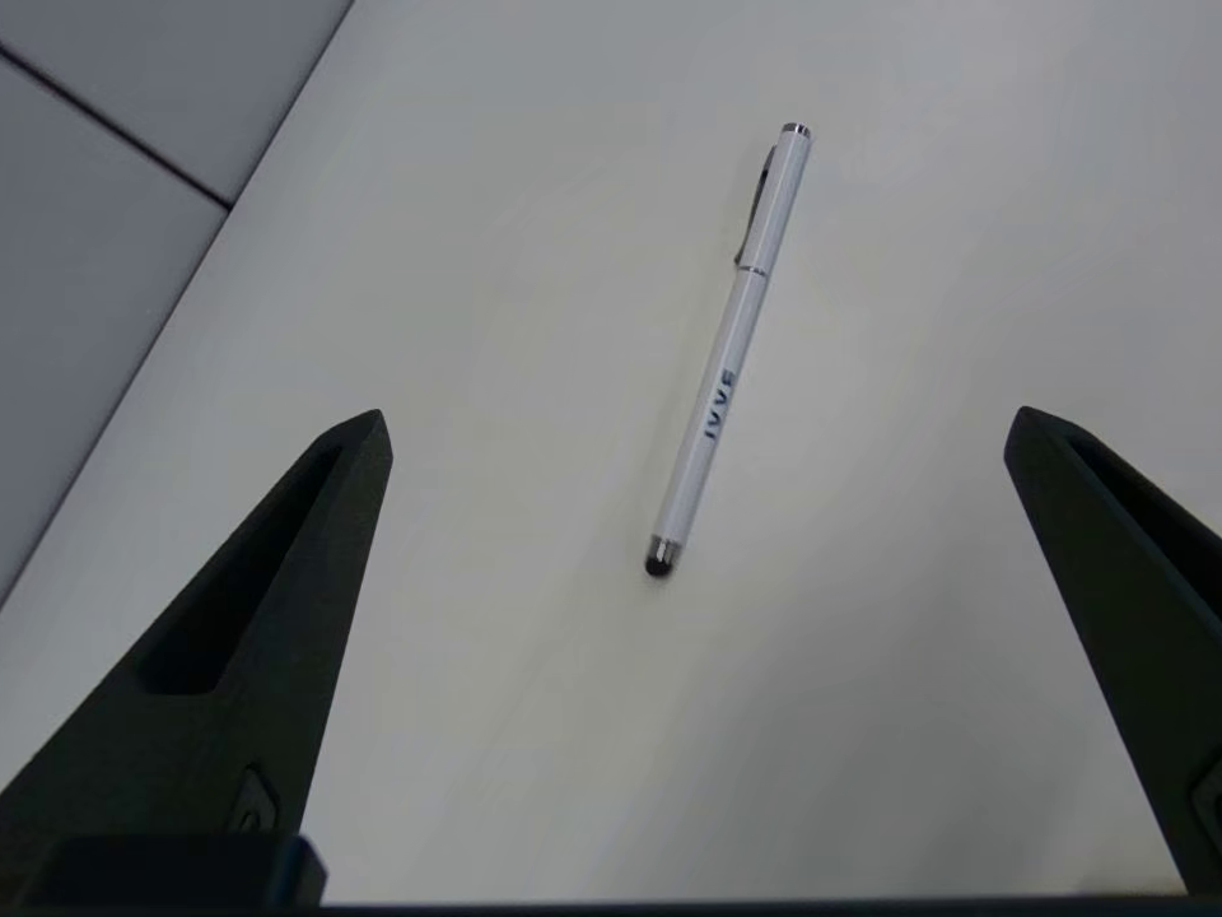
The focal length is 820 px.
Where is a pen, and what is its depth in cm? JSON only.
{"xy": [784, 163], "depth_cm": 24.9}
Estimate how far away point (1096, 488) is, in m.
0.10
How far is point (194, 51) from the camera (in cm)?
24.4
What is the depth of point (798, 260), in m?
0.25
